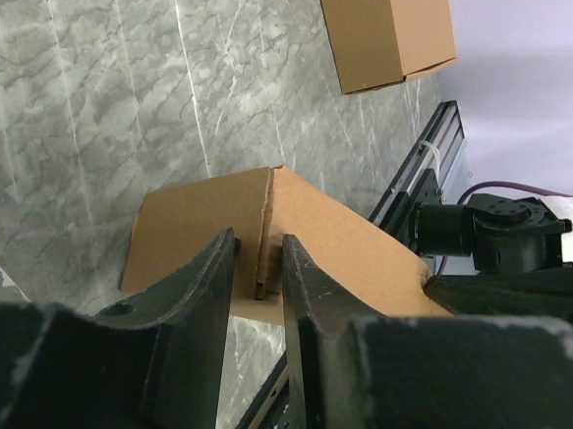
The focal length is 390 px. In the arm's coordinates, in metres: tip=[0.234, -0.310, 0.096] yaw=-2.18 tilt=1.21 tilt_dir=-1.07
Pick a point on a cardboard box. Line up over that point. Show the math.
Cardboard box: at (385, 6)
Spot straight below the gripper: (256, 241)
Gap right in the picture ≈ 0.176 m
Gap up in the picture ≈ 0.196 m
Picture right, in the arm's axes = (cos(yaw), sin(yaw)) = (cos(-2.18), sin(-2.18)) = (-0.572, -0.820)
Picture up, in the arm's axes = (-sin(yaw), cos(yaw)) = (0.820, -0.572)
Move = gap right · picture right + gap up · picture up = 0.176 · (-0.572, -0.820) + 0.196 · (0.820, -0.572) = (0.060, -0.256) m
New position = tip + move = (0.234, -0.310) + (0.060, -0.256) = (0.294, -0.566) m
Distance to move = √(0.060² + (-0.256)²) = 0.263 m
Already lined up (within 0.02 m)? 0.263 ≥ 0.02, so no
